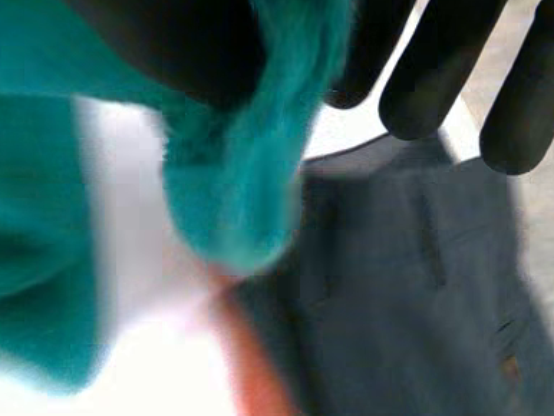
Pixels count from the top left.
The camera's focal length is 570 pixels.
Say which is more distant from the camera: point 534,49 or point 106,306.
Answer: point 106,306
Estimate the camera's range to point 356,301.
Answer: 9.7in
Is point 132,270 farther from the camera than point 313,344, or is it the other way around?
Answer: point 132,270
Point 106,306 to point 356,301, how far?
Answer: 4.7in
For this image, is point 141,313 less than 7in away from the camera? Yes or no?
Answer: no
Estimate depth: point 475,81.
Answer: 24.0in
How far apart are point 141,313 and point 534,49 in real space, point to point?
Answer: 9.1in
